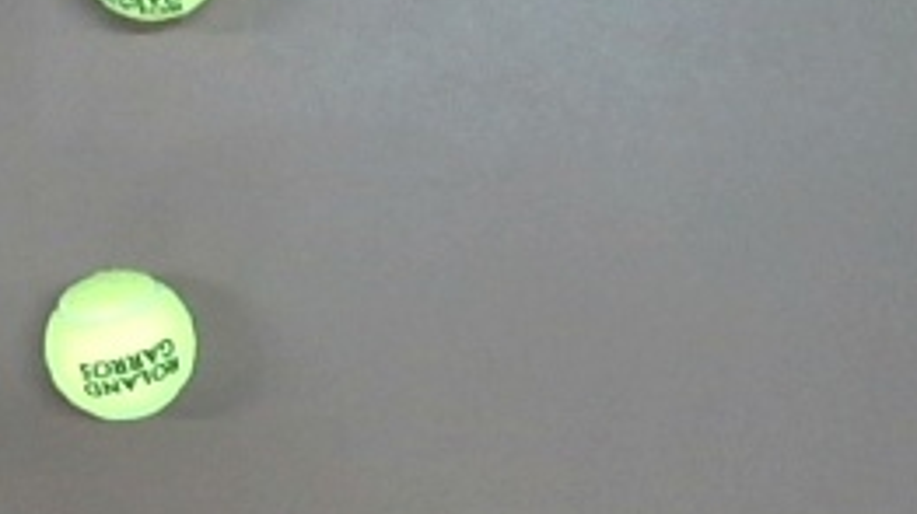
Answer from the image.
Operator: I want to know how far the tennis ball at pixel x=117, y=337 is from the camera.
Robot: Close to 587 millimeters.
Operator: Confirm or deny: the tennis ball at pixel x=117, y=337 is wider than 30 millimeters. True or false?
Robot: true
